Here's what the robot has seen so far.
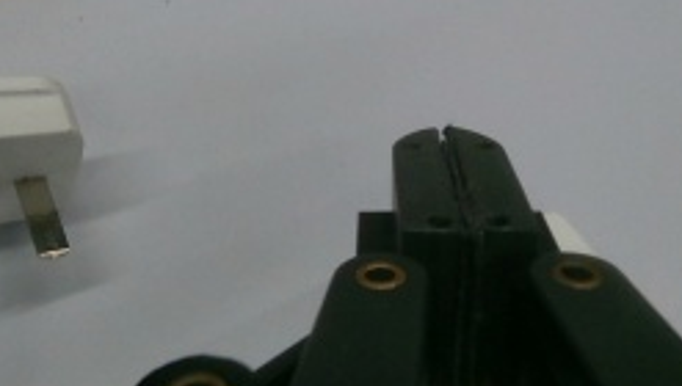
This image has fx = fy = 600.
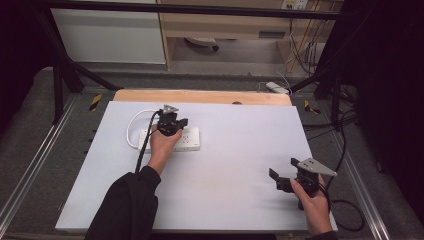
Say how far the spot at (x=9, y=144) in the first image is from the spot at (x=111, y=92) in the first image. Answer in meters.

About 0.056m.

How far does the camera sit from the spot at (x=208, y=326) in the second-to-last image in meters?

About 0.144m.

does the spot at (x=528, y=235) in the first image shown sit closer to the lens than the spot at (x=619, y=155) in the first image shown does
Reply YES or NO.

YES.

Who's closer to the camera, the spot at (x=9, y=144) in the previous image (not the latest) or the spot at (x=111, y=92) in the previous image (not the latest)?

The spot at (x=9, y=144) in the previous image (not the latest).

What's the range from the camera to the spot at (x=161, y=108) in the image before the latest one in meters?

About 0.179m.

